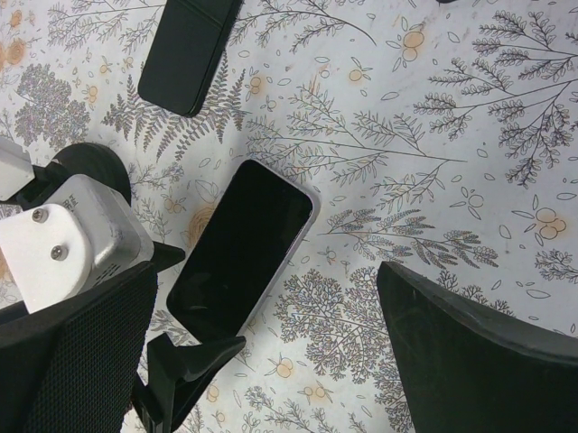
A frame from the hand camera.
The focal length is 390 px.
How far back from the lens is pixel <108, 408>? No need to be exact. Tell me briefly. Pixel <108, 408> appears at a camera distance of 10 cm.
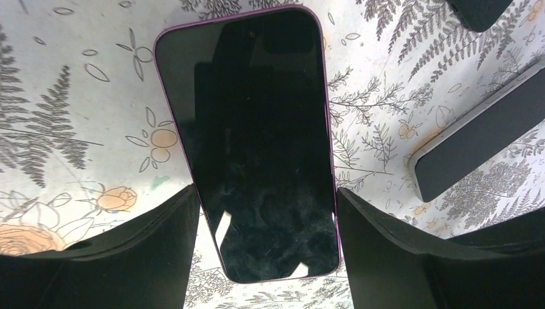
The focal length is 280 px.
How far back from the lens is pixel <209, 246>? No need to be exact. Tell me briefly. Pixel <209, 246> appears at a camera distance of 20 cm.
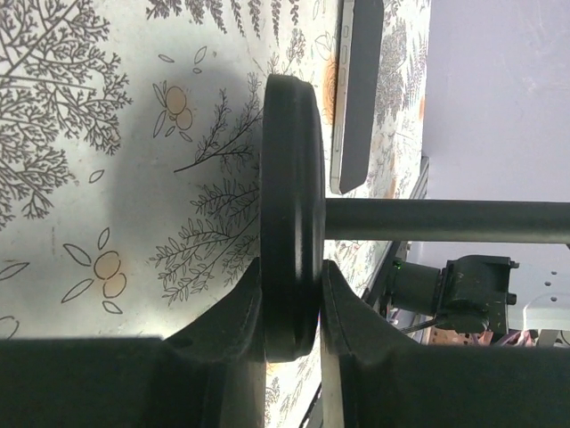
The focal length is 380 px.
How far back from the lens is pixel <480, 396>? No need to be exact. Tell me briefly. Pixel <480, 396> appears at a camera distance of 3 cm.
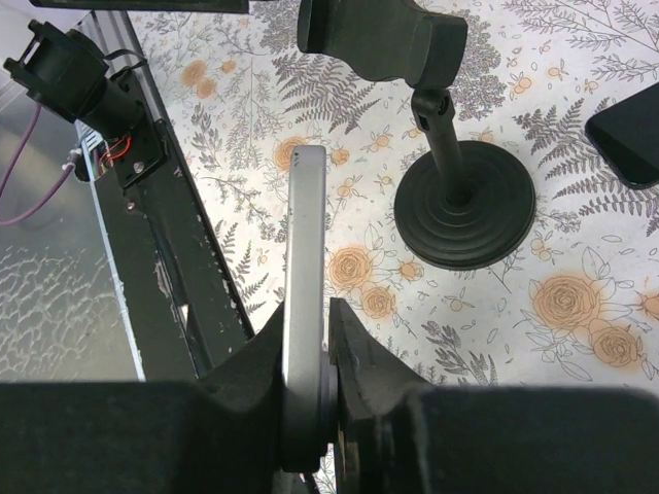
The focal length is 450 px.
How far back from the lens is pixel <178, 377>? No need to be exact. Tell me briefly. Pixel <178, 377> appears at a camera distance of 43 cm.
